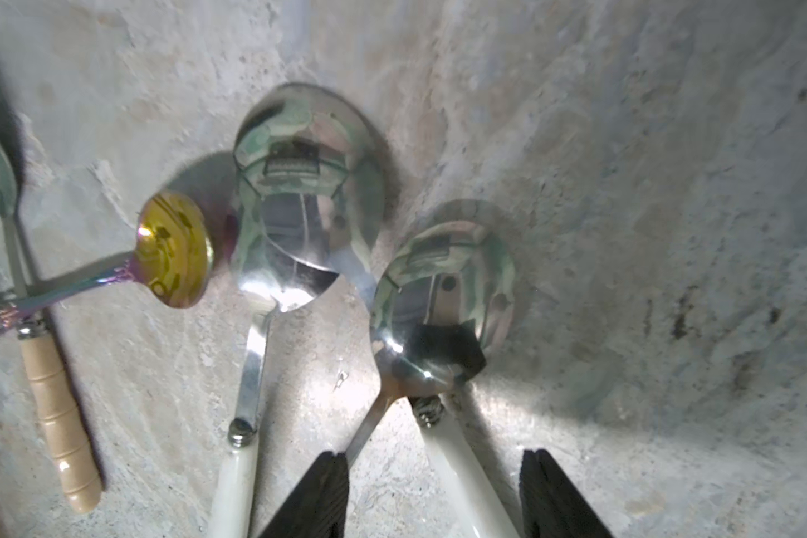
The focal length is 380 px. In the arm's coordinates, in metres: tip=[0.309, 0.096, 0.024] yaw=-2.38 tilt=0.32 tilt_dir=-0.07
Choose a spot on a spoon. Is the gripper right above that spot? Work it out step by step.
Spoon: at (77, 471)
Spot straight below the gripper: (438, 431)
Error right in the image: about -0.149 m
Error up in the image: about -0.045 m
Image right, in the arm's axes = (cos(yaw), sin(yaw)) = (cos(-2.38), sin(-2.38)) = (-0.724, -0.690)
Image up, in the arm's axes = (-sin(yaw), cos(yaw)) = (0.690, -0.724)
Move = error right * image right + error up * image up = -0.149 * (-0.724, -0.690) + (-0.045) * (0.690, -0.724) = (0.077, 0.135) m
Goal = tip + move = (0.309, 0.096) + (0.077, 0.135) = (0.386, 0.231) m
Length of the move = sqrt(0.077^2 + 0.135^2) = 0.155 m
Lined up (within 0.02 m)? 0.155 >= 0.02, so no
